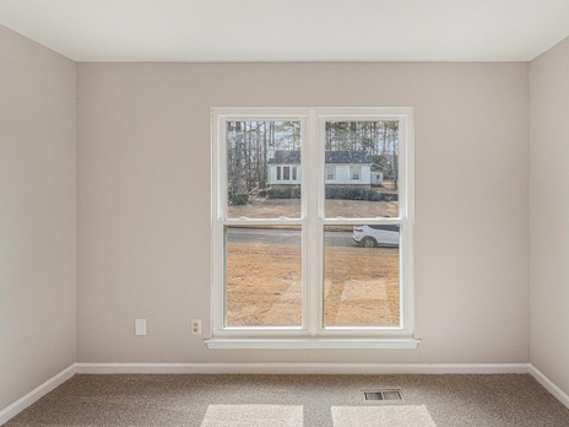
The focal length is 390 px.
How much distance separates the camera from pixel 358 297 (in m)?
3.23

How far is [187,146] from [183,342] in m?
1.57

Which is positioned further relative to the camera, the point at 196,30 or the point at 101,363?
the point at 101,363

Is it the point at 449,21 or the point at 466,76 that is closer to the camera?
the point at 449,21

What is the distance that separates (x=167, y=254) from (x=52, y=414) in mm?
1258

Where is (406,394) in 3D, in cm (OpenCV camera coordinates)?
(88, 130, 282)

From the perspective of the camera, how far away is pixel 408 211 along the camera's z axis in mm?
3139

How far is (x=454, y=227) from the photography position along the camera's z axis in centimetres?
307

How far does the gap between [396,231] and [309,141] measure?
3.37ft

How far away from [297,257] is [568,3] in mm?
2426

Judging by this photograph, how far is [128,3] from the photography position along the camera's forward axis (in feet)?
7.13

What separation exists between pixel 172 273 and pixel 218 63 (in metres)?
1.72

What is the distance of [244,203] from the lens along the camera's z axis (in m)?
3.29

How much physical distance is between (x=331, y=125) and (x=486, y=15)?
134 centimetres

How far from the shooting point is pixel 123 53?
2979 mm

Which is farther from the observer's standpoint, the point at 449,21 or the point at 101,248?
the point at 101,248

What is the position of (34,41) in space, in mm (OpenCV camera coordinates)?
(-1725, -1198, 2789)

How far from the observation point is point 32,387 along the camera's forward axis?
2868mm

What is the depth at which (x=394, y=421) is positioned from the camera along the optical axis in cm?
251

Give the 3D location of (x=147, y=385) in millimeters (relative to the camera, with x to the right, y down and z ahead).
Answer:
(-1018, 1290, 3048)

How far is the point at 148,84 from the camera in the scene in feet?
10.4
